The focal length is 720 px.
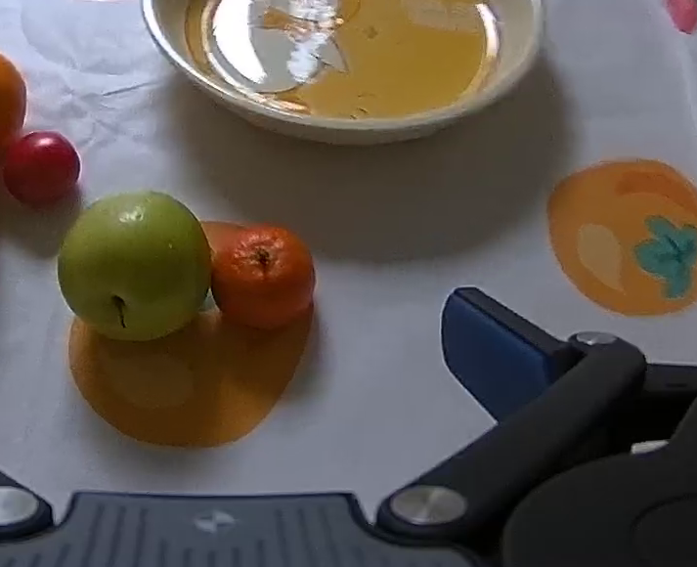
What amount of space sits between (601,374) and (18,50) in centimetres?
34.7

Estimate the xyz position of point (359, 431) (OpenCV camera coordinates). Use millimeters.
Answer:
(5, 53, 258)

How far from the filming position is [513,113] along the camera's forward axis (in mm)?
339

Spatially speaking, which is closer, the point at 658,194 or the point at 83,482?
the point at 83,482

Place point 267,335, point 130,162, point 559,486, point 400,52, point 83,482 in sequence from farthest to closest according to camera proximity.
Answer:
point 400,52 → point 130,162 → point 267,335 → point 83,482 → point 559,486

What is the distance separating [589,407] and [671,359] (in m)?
0.224

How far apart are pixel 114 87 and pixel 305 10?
107 millimetres

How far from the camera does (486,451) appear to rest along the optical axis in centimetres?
7.4

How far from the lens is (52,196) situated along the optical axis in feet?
0.933

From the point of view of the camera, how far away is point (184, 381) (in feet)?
0.855

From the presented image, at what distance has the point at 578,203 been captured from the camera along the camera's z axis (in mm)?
315

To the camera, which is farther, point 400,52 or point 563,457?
point 400,52

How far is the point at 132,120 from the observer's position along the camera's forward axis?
320 mm

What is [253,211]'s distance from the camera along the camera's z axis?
0.985ft

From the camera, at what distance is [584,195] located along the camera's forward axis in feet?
1.042

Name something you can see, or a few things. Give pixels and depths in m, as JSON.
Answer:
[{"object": "small dimpled mandarin", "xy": [262, 276], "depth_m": 0.255}]

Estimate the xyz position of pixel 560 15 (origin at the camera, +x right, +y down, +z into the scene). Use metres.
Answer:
(0.124, -0.143, 0.380)

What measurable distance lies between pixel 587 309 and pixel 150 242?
0.570ft
